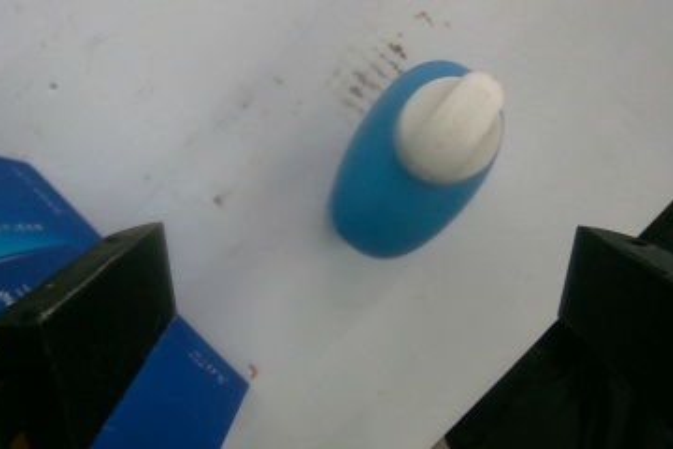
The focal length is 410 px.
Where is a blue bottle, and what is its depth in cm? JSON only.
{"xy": [419, 156], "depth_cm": 12.8}
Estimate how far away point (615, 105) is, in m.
0.316
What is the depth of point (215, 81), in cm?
31.2
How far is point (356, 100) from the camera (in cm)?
31.4
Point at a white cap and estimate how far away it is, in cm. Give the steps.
Location: (449, 116)
Endpoints: (449, 77), (449, 182)
Apparent size = 182 - 77 = 105 px
Actual size ≈ 3.3 cm
Distance = focal length × actual size / apparent size = 410 × 3.3 / 105 = 12.9 cm
